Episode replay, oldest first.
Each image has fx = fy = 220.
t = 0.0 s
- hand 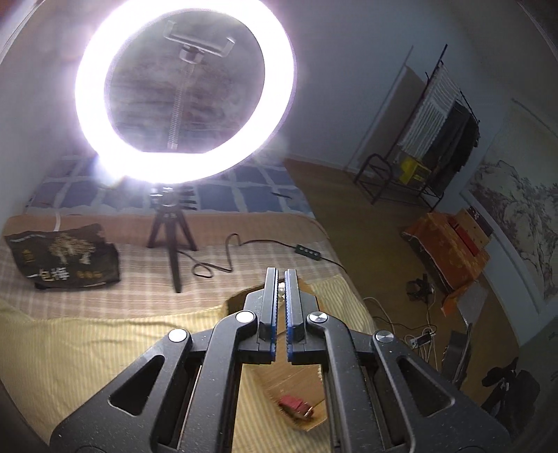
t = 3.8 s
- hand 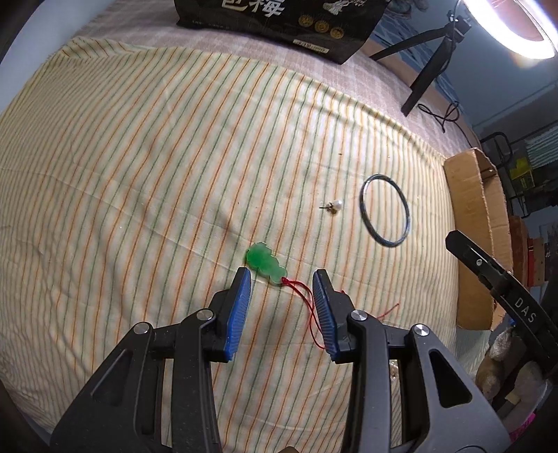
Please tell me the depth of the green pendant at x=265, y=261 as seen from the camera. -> The green pendant at x=265, y=261 sits about 5.5 inches away.
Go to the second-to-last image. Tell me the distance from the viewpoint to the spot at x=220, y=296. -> About 15.5 inches.
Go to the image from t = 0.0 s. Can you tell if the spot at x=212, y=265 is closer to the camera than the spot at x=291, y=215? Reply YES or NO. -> YES
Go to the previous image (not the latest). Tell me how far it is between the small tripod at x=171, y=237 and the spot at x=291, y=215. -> About 16.1 inches, straight-line.
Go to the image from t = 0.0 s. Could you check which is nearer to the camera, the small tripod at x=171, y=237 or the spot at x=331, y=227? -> The closer one is the small tripod at x=171, y=237.
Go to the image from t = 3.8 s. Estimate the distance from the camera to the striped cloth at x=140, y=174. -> The depth is 4.8 inches.
